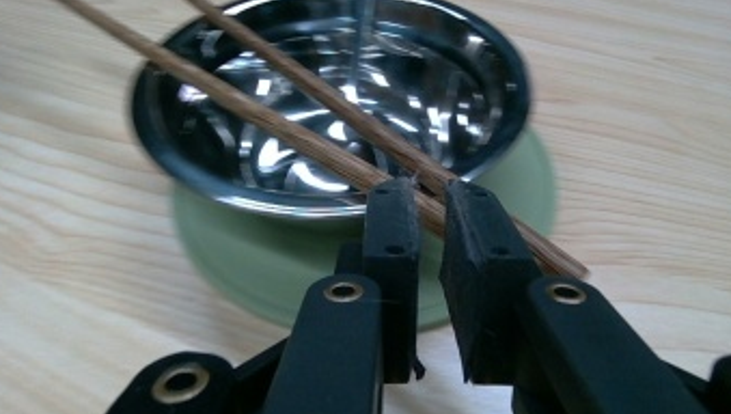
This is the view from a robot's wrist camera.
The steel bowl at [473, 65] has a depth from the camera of 18.5 cm.
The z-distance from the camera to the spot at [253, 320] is 15.9 cm.
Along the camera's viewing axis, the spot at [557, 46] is 27.0 cm out.
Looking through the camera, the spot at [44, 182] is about 20.4 cm away.
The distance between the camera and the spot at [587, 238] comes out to 17.7 cm.
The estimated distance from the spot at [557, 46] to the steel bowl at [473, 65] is 11.7 cm.
